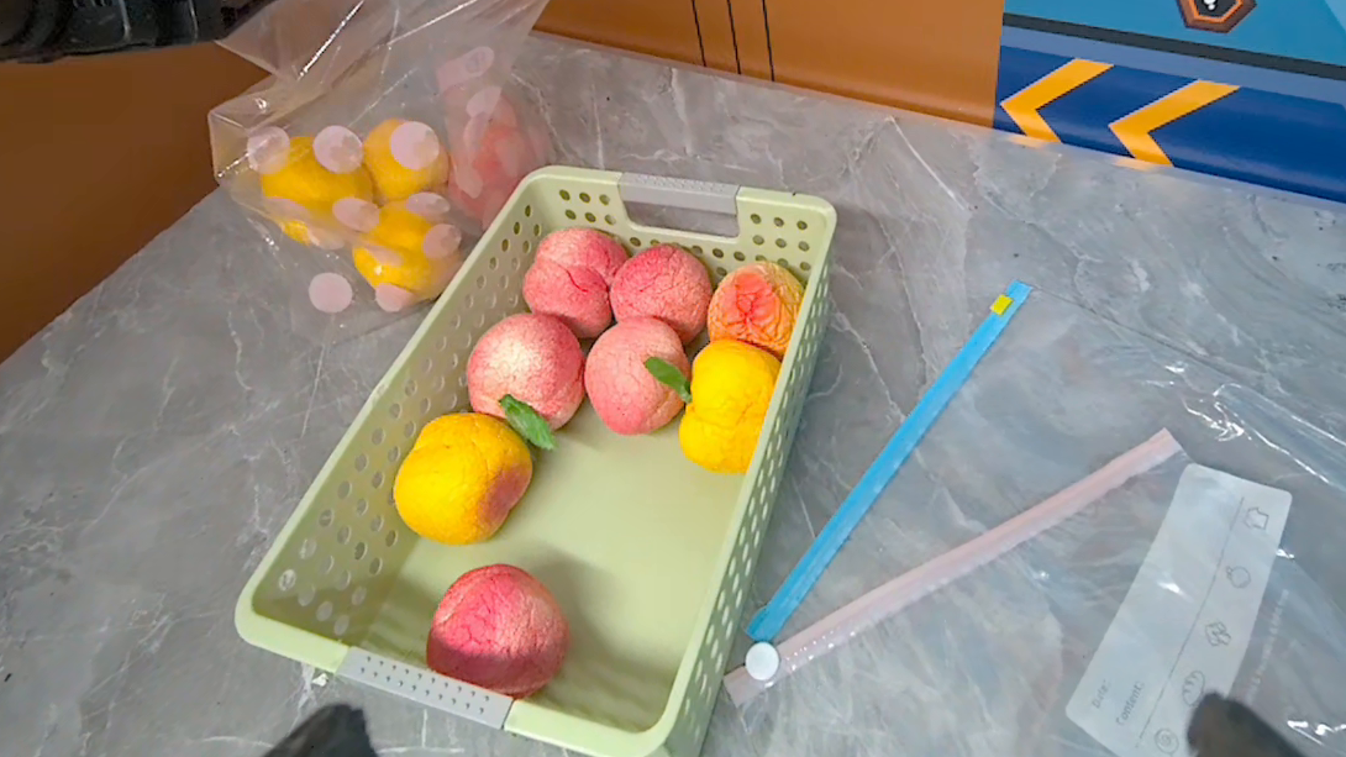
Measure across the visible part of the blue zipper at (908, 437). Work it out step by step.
Actual size ≈ 26.6 cm
Endpoints: (754, 641), (1026, 284)
Size in the image = √((1026 - 754)² + (641 - 284)²) = 449 px
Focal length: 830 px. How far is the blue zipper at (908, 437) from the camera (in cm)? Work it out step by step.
Depth = focal length × actual size / size in the image = 830 × 26.6 / 449 = 49.2 cm
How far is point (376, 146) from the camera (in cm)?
50.2
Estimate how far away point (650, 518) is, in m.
0.459
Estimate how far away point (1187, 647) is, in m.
0.388
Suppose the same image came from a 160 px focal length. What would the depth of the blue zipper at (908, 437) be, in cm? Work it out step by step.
Depth = focal length × actual size / size in the image = 160 × 26.6 / 449 = 9.5 cm
